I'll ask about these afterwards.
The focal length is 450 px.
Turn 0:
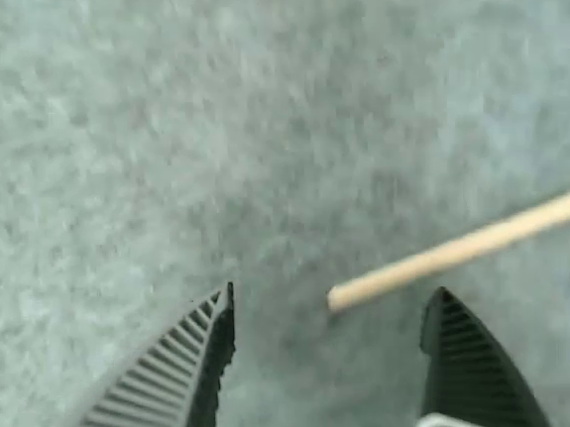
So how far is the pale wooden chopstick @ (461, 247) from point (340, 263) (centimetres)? 3.5cm
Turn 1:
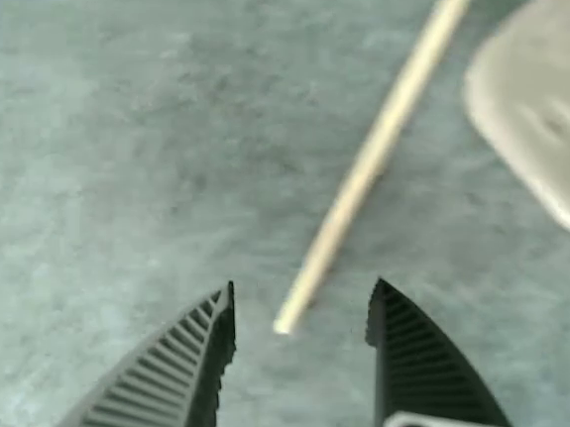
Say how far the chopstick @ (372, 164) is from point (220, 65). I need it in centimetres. 5.9cm
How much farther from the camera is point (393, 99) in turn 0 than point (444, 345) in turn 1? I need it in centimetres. 3.9cm
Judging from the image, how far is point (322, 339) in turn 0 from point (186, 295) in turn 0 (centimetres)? 4.4cm
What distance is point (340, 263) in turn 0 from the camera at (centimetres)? 13.5cm
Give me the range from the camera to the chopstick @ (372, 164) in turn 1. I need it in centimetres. 14.7cm
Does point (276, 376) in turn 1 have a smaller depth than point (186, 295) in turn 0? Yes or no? no
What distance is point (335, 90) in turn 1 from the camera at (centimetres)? 14.5cm
